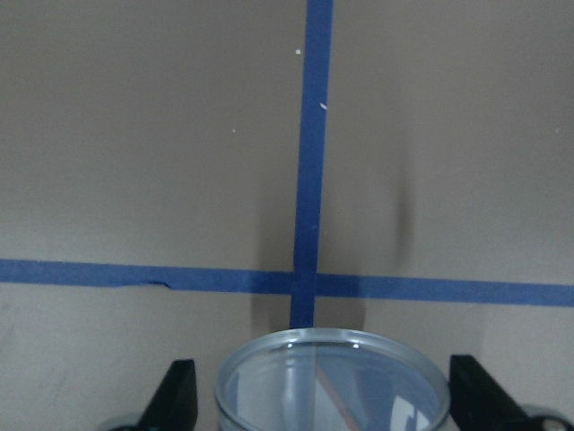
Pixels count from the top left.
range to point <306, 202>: 172 mm
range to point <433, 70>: 165 mm
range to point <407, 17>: 162 mm
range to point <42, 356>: 179 mm
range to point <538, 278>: 181 mm
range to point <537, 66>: 166 mm
